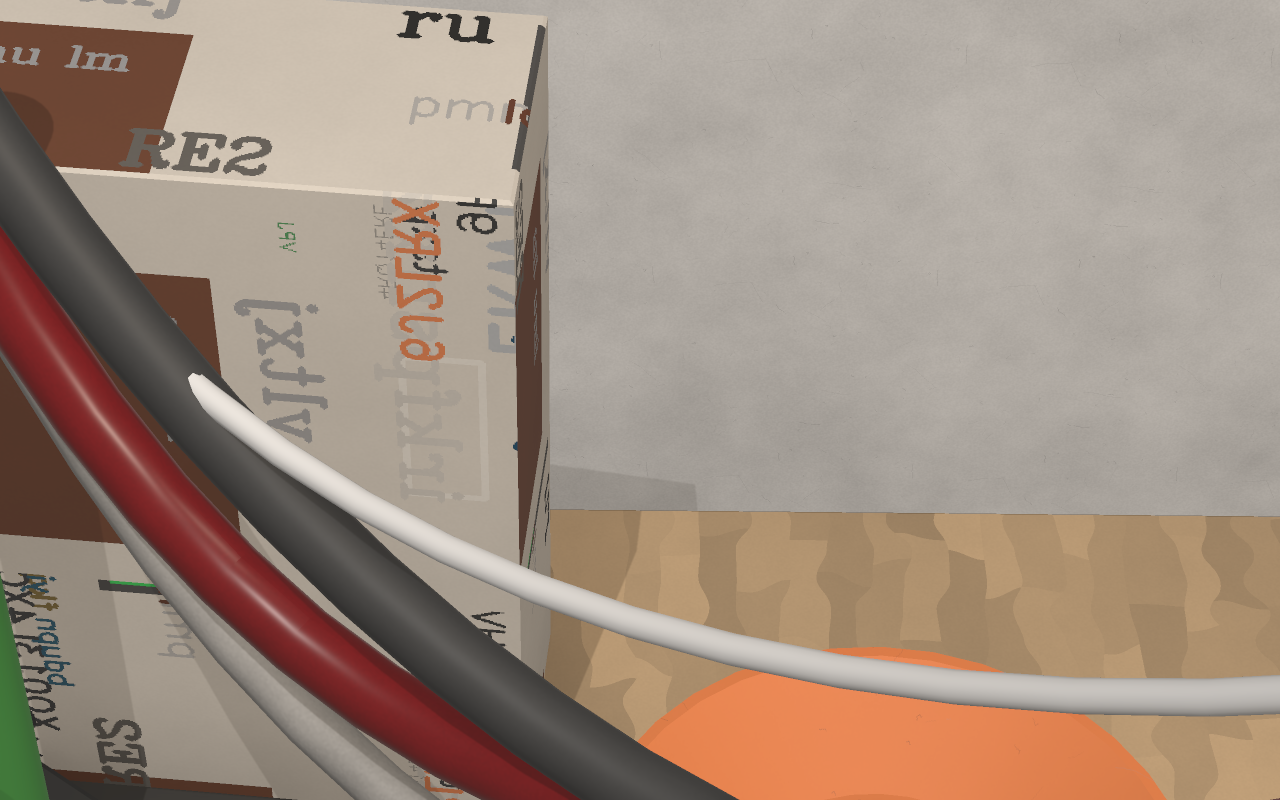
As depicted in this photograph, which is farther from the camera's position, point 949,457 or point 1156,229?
point 949,457

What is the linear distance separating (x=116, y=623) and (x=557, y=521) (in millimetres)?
157

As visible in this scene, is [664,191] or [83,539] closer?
[83,539]

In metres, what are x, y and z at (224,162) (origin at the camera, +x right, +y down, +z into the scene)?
(-0.086, -0.049, 0.587)

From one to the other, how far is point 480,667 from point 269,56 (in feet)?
0.626

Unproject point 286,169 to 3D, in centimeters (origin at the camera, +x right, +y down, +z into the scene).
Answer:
(-7.3, -4.8, 58.6)

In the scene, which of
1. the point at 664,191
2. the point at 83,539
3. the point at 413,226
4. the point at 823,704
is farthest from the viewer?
the point at 664,191

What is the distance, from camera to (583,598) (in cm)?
44.2

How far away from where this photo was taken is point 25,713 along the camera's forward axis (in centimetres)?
61.9

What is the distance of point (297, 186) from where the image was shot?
582 millimetres

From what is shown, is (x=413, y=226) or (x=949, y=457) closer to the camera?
(x=413, y=226)

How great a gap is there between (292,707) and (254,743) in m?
0.203

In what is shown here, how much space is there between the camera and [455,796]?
728 mm

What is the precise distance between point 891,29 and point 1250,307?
16.6cm

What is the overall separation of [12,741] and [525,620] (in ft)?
0.435

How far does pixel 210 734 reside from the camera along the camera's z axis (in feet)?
2.356

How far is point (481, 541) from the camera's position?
65.6 cm

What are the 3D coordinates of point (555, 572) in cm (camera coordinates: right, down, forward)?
(-2.4, 4.8, 79.2)

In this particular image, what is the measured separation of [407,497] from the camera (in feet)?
2.123

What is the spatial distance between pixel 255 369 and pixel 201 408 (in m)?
0.146

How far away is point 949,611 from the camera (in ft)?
2.577

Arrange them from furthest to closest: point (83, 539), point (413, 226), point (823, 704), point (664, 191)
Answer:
point (664, 191), point (823, 704), point (83, 539), point (413, 226)

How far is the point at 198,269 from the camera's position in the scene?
60.1cm
